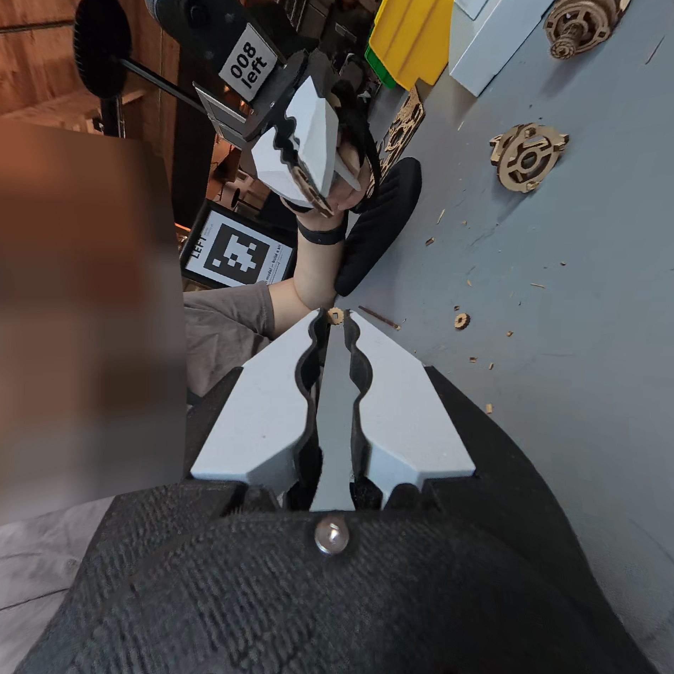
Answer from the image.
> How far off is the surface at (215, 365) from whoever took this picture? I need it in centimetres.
39.5 cm.
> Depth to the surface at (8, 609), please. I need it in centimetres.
Approximately 24.3 cm.
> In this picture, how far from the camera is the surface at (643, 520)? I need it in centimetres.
7.6 cm or so.
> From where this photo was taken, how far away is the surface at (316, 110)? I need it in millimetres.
Depth: 161 mm.
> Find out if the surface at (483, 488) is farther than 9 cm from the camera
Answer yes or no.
No.
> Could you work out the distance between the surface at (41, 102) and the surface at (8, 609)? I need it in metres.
Straight line: 4.566 m.
